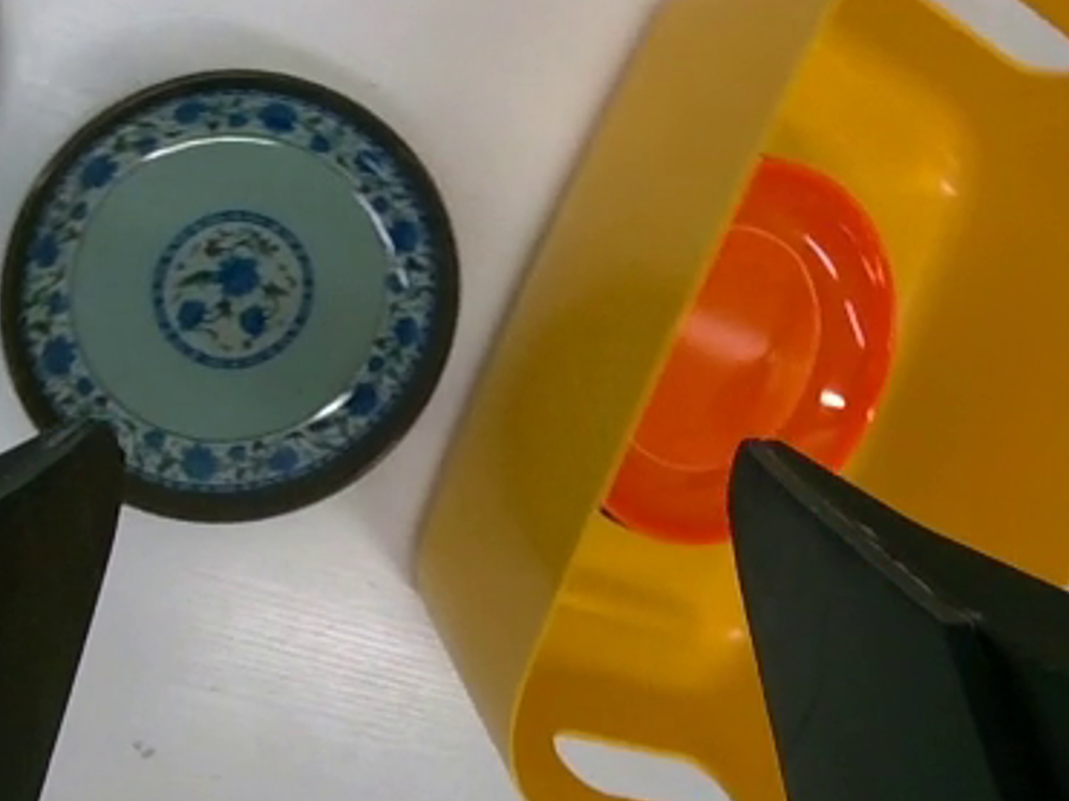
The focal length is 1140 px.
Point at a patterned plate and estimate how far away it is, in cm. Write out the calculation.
Location: (229, 278)
Endpoints: (64, 148), (400, 433)
Size in pixels = sqrt((400 - 64)^2 + (433 - 148)^2) = 441 px
Actual size: about 14.8 cm
Distance from the camera = focal length * actual size / size in pixels = 1140 * 14.8 / 441 = 38.3 cm
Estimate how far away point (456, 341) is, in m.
0.419
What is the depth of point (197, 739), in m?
0.418
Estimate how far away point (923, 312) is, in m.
0.495
